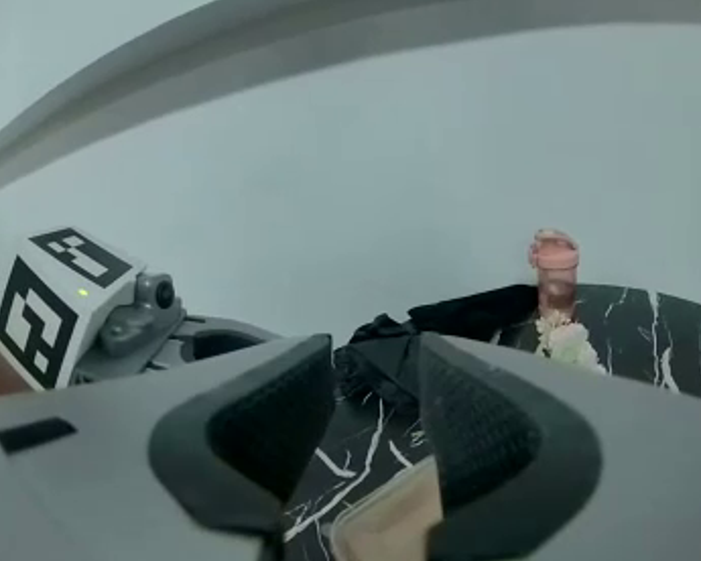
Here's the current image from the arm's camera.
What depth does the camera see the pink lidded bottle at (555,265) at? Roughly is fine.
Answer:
50 centimetres
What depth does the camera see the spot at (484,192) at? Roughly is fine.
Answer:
63 centimetres
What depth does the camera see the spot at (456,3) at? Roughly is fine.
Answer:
46 centimetres
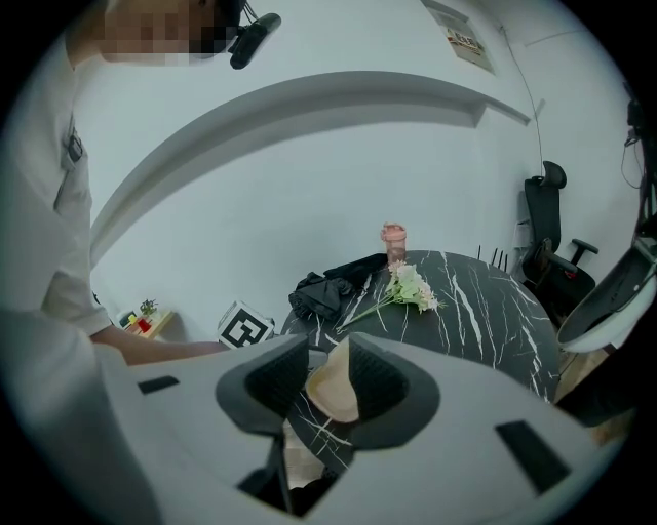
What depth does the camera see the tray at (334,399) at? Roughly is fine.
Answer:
23 centimetres
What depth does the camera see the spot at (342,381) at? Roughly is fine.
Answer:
26 centimetres
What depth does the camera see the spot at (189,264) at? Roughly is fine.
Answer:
67 centimetres
